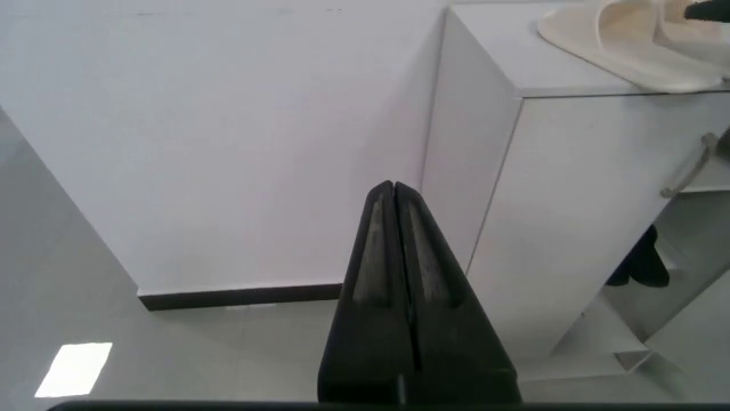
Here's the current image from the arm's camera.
Query: Let me know the depth of pixel (568, 127).
Result: About 361 millimeters from the camera.
Query: please estimate depth for the grey floor at (79, 298)
Result: It's about 1024 millimeters away.
Query: how much further back is pixel (21, 331) compared to pixel (566, 93)
Result: That's about 623 millimeters.
Query: What's the depth to pixel (500, 176)?
Result: Looks like 396 millimeters.
Query: When you look at this photo, can you tell me which of the two, pixel (41, 48) or pixel (130, 321), is positioned farther away from the camera that took it?
Result: Pixel (130, 321) is further.
